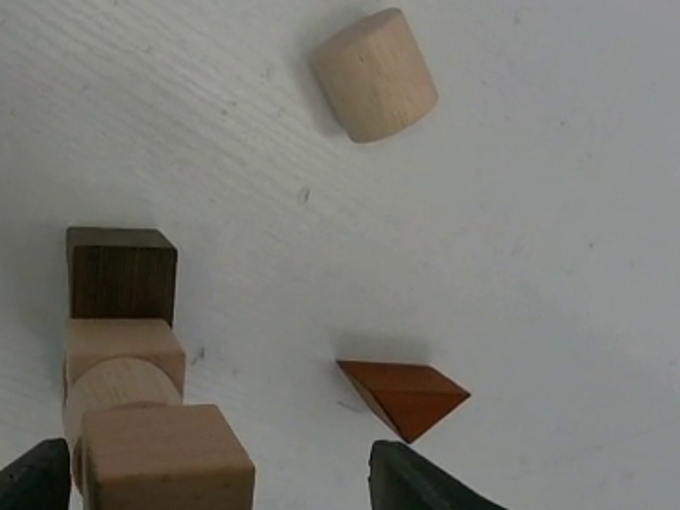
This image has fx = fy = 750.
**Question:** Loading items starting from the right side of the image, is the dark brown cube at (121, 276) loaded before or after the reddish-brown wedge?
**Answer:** After.

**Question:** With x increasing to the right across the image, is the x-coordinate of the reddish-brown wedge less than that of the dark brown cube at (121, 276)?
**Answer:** No.

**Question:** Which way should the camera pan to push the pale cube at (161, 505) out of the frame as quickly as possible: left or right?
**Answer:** Right.

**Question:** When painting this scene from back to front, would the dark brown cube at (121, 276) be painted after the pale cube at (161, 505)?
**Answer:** No.

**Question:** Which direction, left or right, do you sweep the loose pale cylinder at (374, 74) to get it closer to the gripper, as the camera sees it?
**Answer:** Left.

